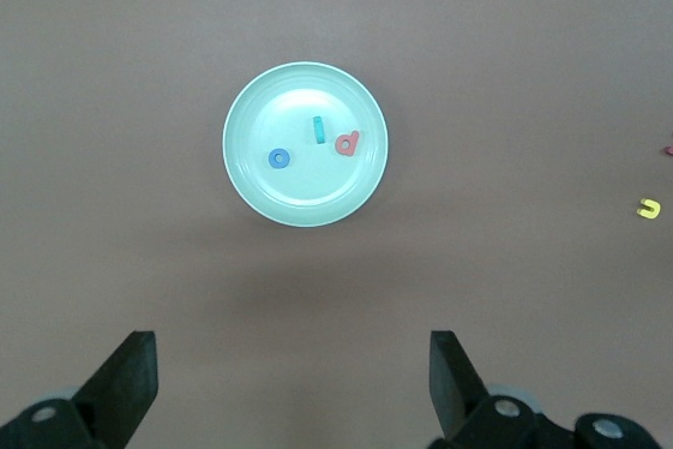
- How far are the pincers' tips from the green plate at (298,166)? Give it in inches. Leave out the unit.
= 16.5
